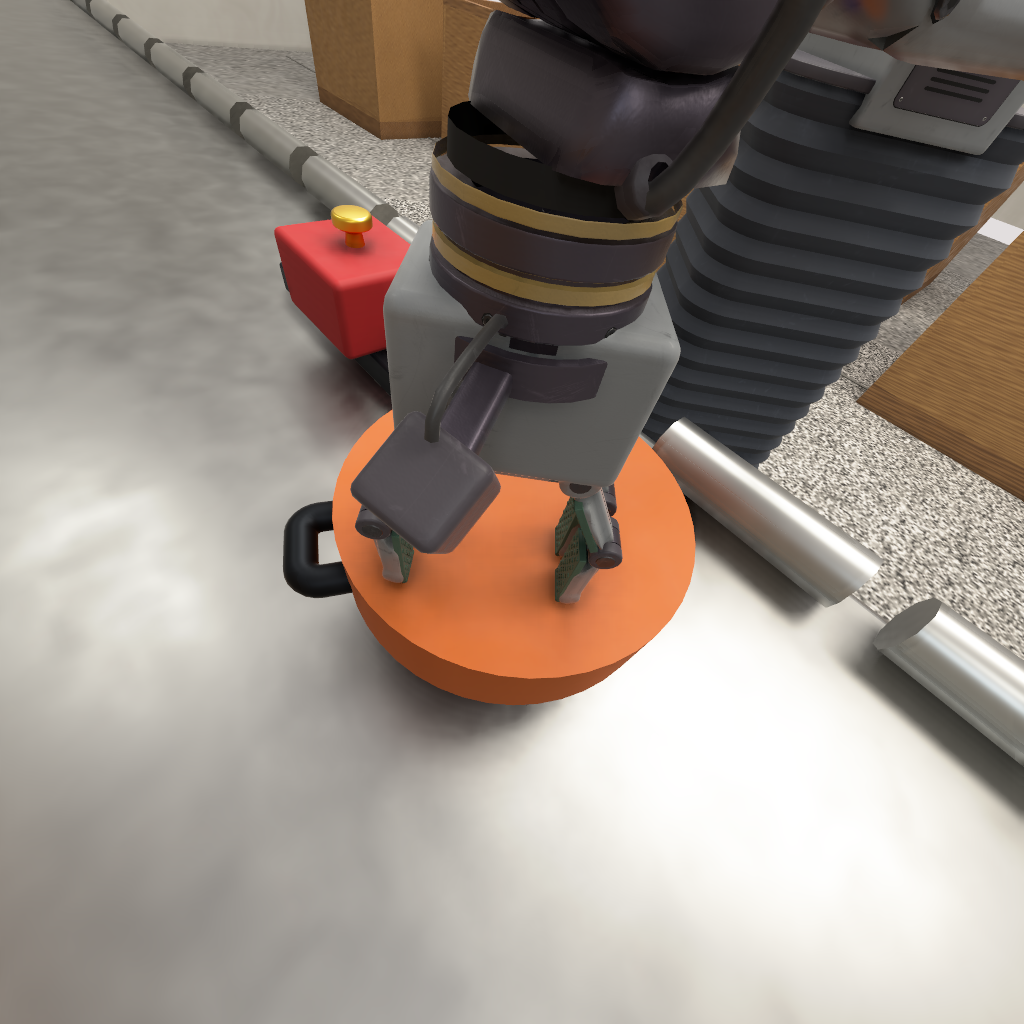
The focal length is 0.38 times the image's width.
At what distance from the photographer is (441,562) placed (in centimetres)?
24.3

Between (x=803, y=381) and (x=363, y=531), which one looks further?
(x=803, y=381)

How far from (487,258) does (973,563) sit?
2455 millimetres

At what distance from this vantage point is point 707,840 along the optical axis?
288 millimetres

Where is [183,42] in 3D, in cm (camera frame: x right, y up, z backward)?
(-364.7, 521.3, -473.0)

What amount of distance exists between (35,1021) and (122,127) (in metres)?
1.36

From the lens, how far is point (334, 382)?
0.51 meters

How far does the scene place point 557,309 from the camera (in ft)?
0.34

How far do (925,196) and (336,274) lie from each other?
0.82 metres

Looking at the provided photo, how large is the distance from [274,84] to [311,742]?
6.43 metres

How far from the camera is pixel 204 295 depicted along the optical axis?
0.57m

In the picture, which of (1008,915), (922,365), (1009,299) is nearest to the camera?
(1008,915)

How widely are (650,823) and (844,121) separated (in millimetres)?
843

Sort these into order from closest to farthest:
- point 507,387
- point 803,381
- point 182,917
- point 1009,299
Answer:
point 507,387 < point 182,917 < point 803,381 < point 1009,299

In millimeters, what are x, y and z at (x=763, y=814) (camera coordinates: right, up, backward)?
(179, -215, -303)

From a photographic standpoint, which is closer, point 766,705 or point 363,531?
point 363,531

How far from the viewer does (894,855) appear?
0.983 ft

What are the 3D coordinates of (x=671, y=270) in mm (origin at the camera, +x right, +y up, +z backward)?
(321, 486, -857)

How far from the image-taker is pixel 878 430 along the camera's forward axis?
2.17 meters

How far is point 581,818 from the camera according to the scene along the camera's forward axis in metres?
0.28

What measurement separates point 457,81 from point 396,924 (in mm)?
4635

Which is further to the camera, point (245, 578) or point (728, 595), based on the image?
point (728, 595)

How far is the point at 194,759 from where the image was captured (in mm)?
273
